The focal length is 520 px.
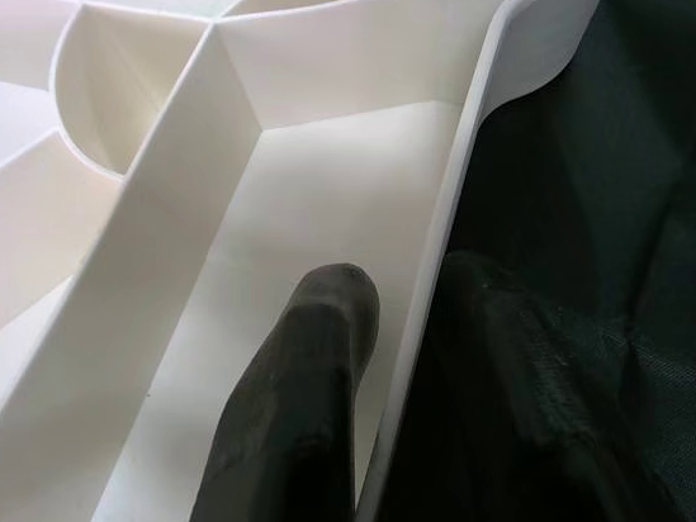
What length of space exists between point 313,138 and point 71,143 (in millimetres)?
62

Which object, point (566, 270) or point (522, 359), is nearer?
point (522, 359)

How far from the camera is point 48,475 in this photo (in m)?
0.10

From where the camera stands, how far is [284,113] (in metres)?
0.15

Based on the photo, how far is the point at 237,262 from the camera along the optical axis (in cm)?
13.3

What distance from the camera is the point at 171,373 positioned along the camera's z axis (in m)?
0.12

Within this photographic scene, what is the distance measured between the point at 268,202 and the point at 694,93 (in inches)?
4.53

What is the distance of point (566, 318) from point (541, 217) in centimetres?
2.6

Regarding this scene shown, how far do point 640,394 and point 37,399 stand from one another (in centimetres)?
11.1

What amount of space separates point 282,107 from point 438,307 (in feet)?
0.29

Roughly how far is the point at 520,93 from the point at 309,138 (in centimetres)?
5.9

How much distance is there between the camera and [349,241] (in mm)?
131

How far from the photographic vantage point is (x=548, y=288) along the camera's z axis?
0.11 metres

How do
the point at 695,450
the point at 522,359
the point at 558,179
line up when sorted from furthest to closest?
the point at 558,179, the point at 695,450, the point at 522,359

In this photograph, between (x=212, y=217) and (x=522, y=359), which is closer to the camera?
(x=522, y=359)

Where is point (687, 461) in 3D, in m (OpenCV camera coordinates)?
(0.059, 0.035, 0.089)

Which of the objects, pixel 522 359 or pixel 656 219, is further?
pixel 656 219

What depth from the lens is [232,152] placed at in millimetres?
140

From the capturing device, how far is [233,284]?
131 millimetres

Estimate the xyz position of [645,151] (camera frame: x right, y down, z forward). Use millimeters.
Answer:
(73, -27, 124)

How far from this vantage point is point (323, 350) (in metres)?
0.07

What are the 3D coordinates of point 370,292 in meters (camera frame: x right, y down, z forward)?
(0.004, 0.005, 0.084)

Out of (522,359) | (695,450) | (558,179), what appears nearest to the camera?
(522,359)
